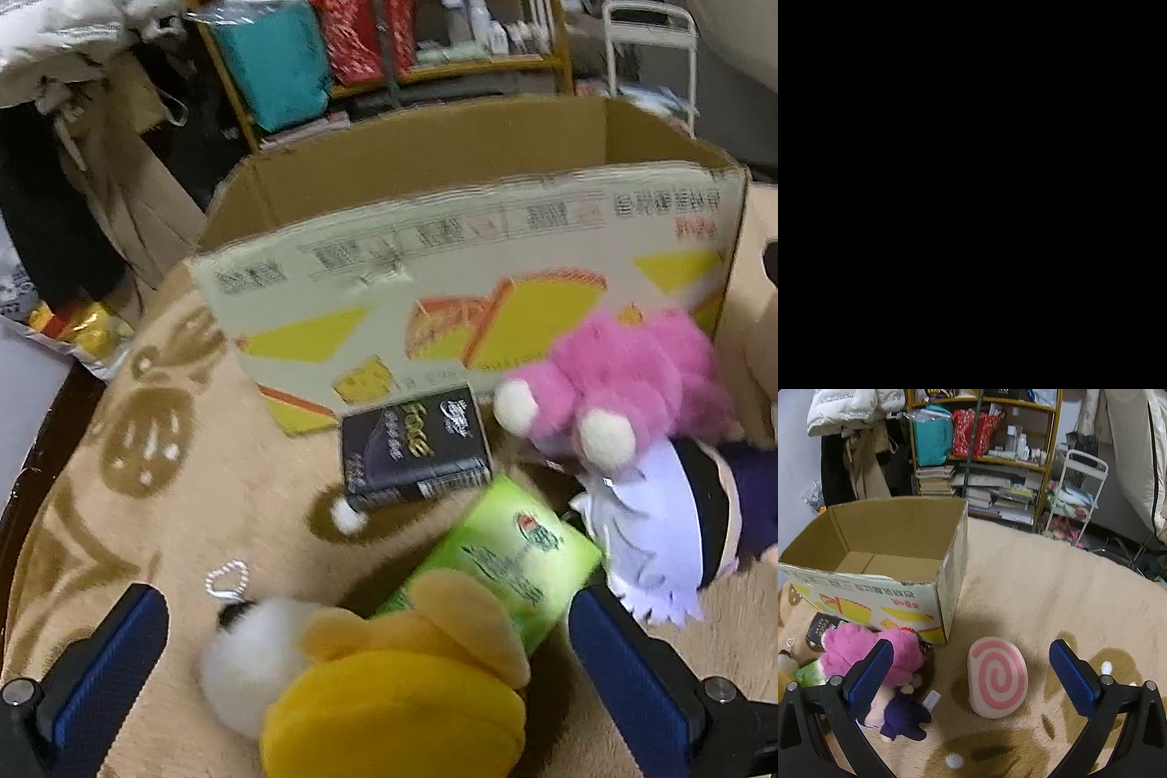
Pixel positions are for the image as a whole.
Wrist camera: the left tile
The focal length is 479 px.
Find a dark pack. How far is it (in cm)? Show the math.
Pixel: (415, 450)
Edges: (341, 475), (485, 433)
Apparent size = √((485 − 341)² + (475 − 433)²) = 150 px
Physical size ≈ 6.4 cm
Distance = focal length × physical size ÷ apparent size = 479 × 6.4 ÷ 150 = 20.4 cm
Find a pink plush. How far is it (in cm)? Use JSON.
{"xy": [616, 381], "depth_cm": 15.0}
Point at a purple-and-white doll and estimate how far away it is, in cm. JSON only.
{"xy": [701, 527], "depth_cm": 14.0}
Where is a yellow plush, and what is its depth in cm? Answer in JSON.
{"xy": [400, 728], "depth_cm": 10.1}
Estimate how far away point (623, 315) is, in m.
0.194
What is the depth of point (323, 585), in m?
0.208
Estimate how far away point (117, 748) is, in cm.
18.3
